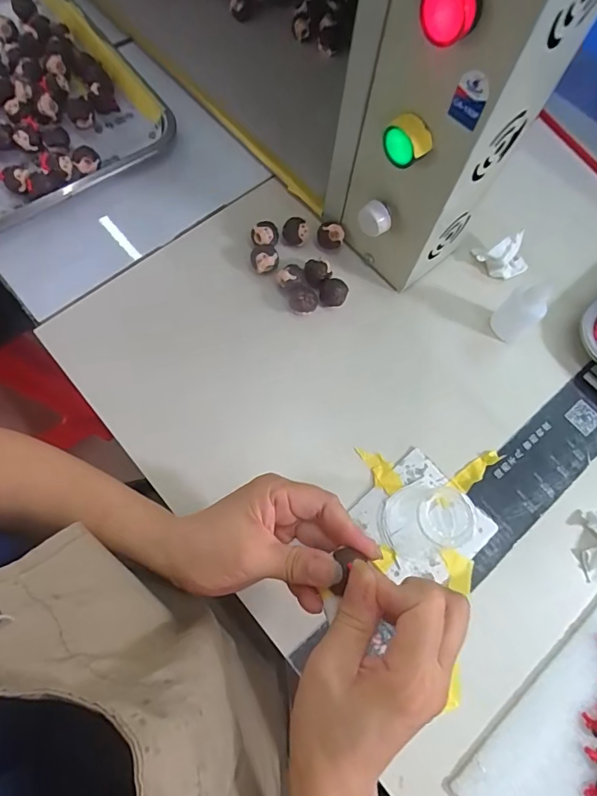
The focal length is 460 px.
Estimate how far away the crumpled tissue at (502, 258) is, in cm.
43.4
